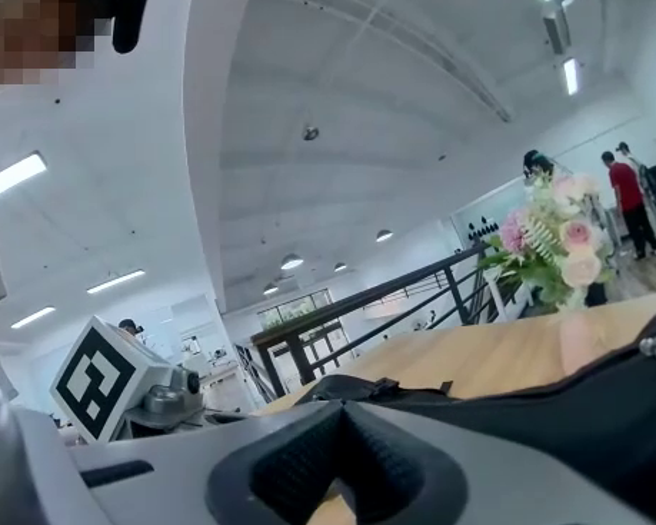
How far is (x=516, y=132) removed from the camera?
359.1 cm

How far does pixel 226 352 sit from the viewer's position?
4.659m

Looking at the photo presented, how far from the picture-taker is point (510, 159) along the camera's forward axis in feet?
12.886

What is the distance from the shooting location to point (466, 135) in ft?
14.319

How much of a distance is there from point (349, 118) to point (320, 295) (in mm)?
5594

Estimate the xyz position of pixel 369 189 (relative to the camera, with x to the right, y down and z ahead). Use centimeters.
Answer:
(109.7, -199.1, 573.2)

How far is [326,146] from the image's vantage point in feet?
12.497

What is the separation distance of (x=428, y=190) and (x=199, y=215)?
6211 millimetres

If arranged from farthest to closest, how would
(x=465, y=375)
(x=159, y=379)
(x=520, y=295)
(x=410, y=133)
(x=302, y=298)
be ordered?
(x=302, y=298) > (x=410, y=133) > (x=520, y=295) > (x=465, y=375) > (x=159, y=379)

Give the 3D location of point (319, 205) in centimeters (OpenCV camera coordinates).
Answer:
(-22.9, -149.8, 564.4)

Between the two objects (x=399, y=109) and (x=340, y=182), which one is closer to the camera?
(x=399, y=109)

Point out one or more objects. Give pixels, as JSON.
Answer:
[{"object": "bag", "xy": [626, 411]}]

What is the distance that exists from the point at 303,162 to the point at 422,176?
3.869 metres

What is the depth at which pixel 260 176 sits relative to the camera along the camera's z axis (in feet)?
12.927

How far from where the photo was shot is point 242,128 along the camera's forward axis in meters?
2.845

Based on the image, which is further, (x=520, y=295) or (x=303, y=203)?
(x=303, y=203)

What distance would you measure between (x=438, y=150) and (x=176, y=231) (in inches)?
243.91

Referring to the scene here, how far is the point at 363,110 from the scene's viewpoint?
322.8 centimetres
